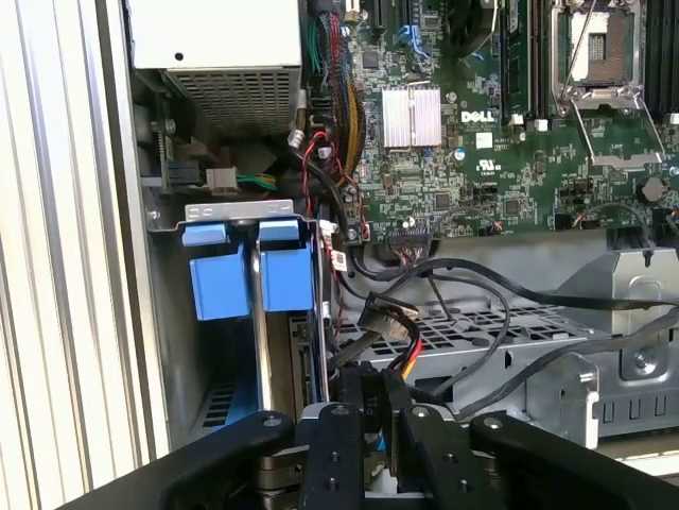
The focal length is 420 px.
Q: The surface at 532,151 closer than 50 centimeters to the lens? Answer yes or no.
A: Yes.
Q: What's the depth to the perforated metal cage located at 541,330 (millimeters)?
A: 281 millimeters.
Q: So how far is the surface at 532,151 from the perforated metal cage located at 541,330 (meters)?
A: 0.143 meters.
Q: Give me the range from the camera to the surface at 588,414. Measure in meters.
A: 0.199 meters.
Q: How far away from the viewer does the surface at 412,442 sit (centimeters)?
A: 10.3 centimeters.
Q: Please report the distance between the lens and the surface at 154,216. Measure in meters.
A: 0.170 meters.
